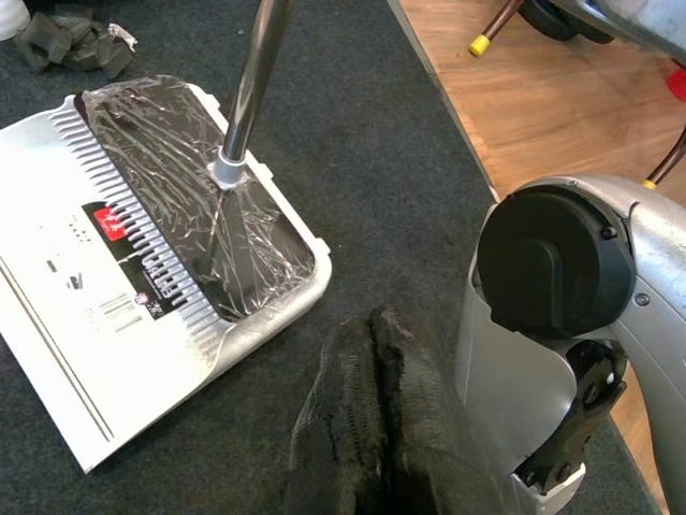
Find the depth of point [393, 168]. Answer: Somewhere near 53.9 cm.
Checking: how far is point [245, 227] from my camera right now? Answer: It's roughly 34.7 cm from the lens.
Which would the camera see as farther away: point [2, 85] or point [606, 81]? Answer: That's point [606, 81].
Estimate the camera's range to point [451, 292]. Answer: Depth: 50.4 cm.
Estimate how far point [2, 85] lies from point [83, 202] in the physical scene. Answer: ~12.5 cm
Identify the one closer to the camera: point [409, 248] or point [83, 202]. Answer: Closer: point [83, 202]
